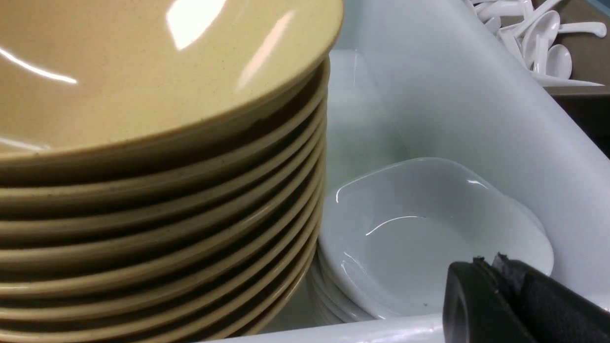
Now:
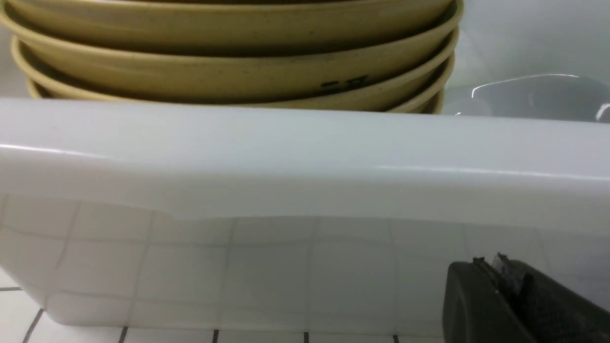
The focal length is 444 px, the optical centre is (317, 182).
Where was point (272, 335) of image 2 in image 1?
out of view
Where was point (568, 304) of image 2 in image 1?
on the gripper
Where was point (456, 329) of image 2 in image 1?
on the gripper
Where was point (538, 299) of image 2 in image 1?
on the gripper
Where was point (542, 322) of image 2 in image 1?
on the gripper
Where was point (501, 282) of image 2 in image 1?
on the gripper
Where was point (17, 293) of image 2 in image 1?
out of view
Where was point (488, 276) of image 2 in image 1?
on the gripper
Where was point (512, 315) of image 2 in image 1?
on the gripper
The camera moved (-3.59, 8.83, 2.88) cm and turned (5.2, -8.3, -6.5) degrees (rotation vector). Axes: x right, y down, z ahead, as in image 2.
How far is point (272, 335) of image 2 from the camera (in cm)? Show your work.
Match in image 1: out of view, so can't triangulate
Depth by eye ≈ 23.2 cm
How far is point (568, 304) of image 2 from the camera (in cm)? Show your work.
Match in image 1: it moves with the camera, so can't triangulate
Depth by eye ≈ 9.4 cm
